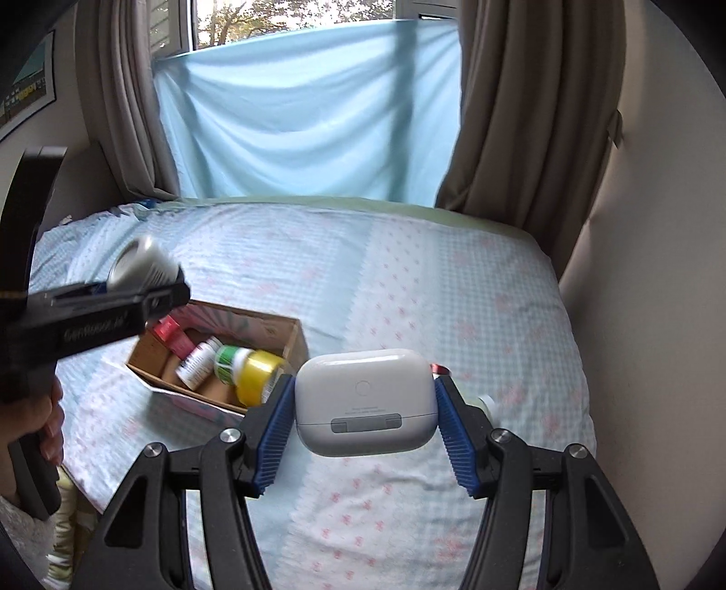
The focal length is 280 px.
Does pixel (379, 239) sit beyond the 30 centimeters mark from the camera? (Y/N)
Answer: Y
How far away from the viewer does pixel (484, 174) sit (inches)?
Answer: About 26.5 inches.
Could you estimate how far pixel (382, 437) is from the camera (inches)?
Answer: Close to 3.8 inches.
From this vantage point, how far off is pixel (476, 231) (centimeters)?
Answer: Around 71.2 centimeters.
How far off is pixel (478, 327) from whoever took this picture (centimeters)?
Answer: Approximately 52.4 centimeters.
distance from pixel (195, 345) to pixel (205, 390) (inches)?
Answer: I'd say 4.3 inches.
